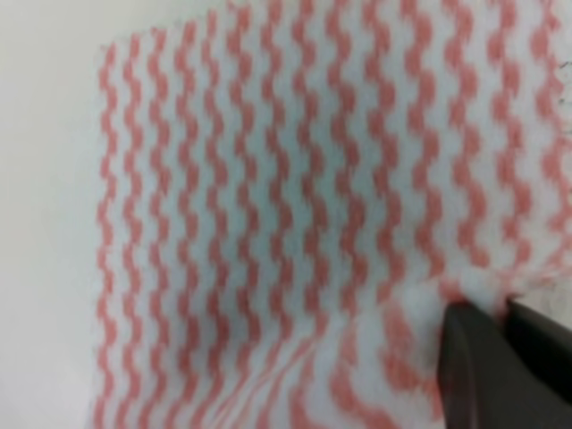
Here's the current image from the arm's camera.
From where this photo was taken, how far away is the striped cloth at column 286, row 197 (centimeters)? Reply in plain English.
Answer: The camera is separated from the striped cloth at column 286, row 197 by 17.9cm.
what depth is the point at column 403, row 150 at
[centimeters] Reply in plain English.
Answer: Along the camera's viewing axis, the point at column 403, row 150 is 17.0cm out.
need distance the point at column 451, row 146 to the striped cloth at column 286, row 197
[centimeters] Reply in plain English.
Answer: The 3D distance between the point at column 451, row 146 and the striped cloth at column 286, row 197 comes to 5.4cm.
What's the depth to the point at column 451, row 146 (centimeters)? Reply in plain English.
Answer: The distance between the lens and the point at column 451, row 146 is 17.0cm.
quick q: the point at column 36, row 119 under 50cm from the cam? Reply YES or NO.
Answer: YES
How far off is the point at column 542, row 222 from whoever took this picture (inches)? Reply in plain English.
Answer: In this image, the depth of the point at column 542, row 222 is roughly 7.2in.
